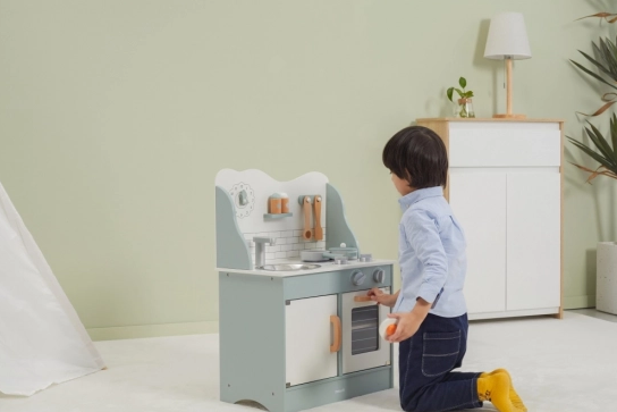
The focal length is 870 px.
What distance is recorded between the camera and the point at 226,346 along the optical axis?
122 inches

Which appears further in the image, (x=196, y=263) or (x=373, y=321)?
(x=196, y=263)

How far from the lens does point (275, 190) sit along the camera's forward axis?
325cm

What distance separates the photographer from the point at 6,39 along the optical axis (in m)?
4.10

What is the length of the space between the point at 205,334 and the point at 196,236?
49 cm

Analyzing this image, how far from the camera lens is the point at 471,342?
13.4 ft

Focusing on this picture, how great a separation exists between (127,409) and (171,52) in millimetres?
1949

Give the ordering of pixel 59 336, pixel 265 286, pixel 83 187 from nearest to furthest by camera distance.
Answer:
pixel 265 286 < pixel 59 336 < pixel 83 187

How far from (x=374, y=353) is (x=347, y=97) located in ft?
5.84

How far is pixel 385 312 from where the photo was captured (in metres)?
3.22

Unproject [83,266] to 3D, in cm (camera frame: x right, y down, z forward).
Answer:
(-108, 29, 424)

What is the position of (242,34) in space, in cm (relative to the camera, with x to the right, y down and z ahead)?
(-33, -86, 442)

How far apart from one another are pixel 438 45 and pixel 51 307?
2496 millimetres

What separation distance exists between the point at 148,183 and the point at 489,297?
6.05 feet

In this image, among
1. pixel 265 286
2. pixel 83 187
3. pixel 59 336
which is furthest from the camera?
pixel 83 187

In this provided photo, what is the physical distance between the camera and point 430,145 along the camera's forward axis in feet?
9.65

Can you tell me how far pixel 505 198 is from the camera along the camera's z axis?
15.0 ft

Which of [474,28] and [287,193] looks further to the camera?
[474,28]

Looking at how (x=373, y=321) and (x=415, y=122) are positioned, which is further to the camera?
(x=415, y=122)

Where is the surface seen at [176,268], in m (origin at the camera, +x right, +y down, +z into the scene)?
(-0.66, 0.31, 4.38)

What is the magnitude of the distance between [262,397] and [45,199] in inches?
69.2

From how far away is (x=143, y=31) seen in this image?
14.0ft

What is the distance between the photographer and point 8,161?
4.14 meters
